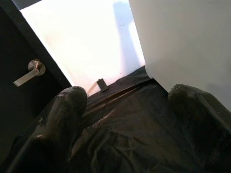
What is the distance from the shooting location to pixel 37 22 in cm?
45.4

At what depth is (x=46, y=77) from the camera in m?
0.60

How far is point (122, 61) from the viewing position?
0.59 meters

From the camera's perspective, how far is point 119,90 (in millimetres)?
569

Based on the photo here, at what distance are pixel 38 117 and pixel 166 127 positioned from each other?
0.33 m

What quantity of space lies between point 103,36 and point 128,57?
0.13m

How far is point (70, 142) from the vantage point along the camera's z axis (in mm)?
72

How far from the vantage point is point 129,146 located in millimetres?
338

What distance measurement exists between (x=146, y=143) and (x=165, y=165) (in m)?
0.06

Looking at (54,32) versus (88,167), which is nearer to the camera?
(88,167)

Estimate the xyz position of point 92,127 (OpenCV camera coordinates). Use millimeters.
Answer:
(-75, 124, 445)

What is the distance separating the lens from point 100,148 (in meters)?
0.36

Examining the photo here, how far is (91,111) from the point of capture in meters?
0.53

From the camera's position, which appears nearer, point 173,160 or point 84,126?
point 173,160

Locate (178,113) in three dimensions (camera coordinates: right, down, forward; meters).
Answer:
(0.038, 0.017, 0.091)

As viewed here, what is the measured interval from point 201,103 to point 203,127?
0.036ft
